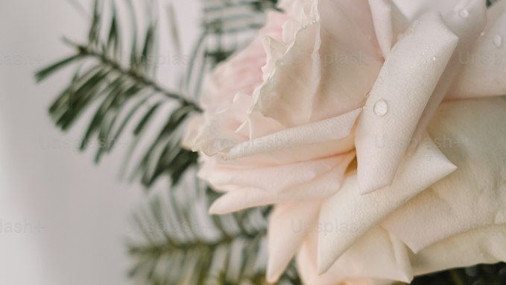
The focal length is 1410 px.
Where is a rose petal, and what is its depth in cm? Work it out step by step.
Position in the image: (400, 99)
Opposite edges: (362, 191), (436, 12)
Size in pixels = sqrt((436 - 362)**2 + (191 - 12)**2) = 194 px
Real size ~ 4.7 cm
Depth = focal length * real size / size in pixels = 1410 * 4.7 / 194 = 34.2 cm
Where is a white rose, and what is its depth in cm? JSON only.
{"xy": [378, 130], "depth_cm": 34.5}
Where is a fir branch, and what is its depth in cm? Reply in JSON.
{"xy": [124, 89], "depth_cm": 42.9}
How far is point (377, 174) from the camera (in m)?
0.342
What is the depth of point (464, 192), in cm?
35.6
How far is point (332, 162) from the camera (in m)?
0.359
